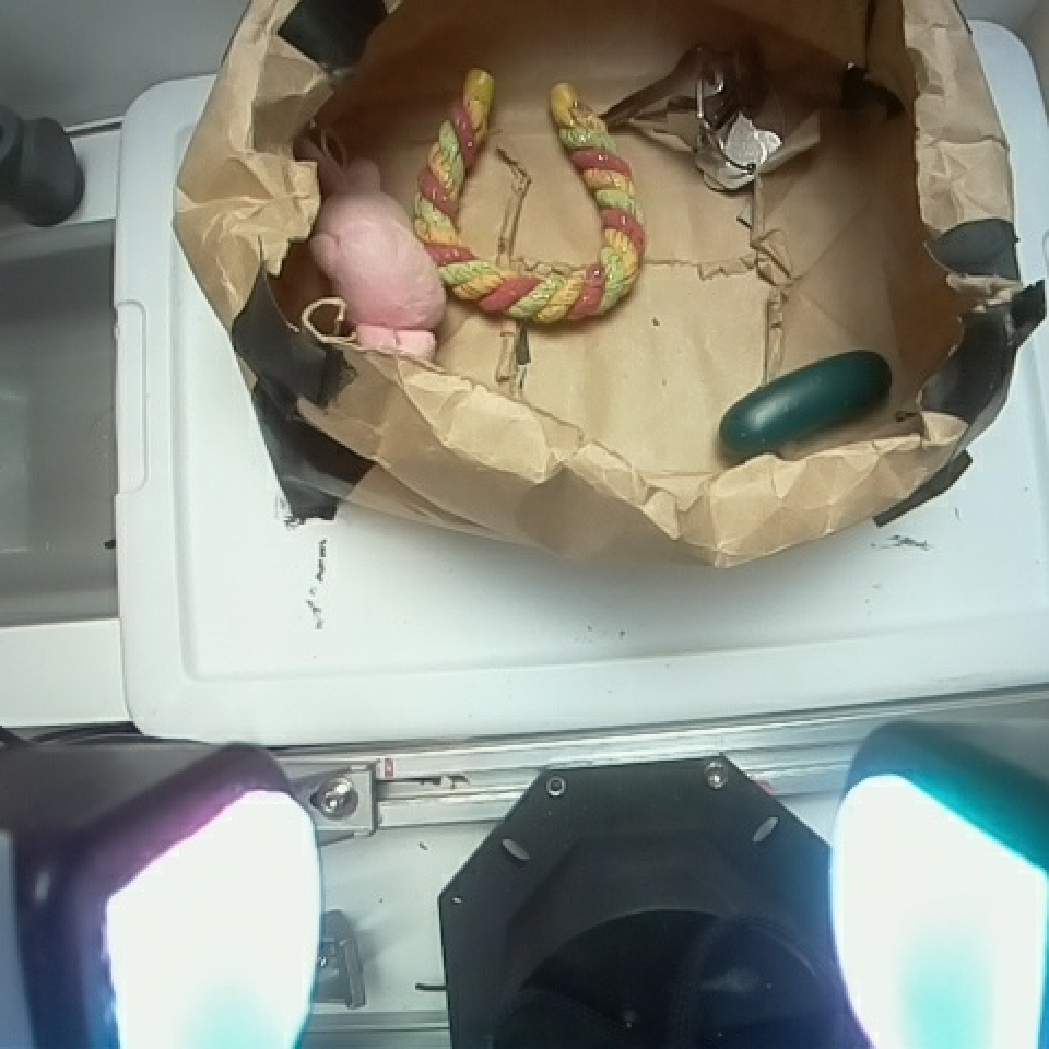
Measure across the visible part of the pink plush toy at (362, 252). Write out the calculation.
Real size ≈ 3.6 cm
Opposite edges: (326, 272), (411, 227)
Size in the image = √((411 - 326)² + (272 - 227)²) = 96 px
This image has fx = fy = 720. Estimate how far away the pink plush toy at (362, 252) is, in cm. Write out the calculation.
Distance = focal length · real size / size in the image = 720 · 3.6 / 96 = 27.0 cm
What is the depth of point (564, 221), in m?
0.300
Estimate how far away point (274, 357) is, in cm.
19.3
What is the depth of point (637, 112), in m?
0.293
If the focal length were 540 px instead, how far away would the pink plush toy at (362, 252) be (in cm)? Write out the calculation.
Distance = focal length · real size / size in the image = 540 · 3.6 / 96 = 20.2 cm
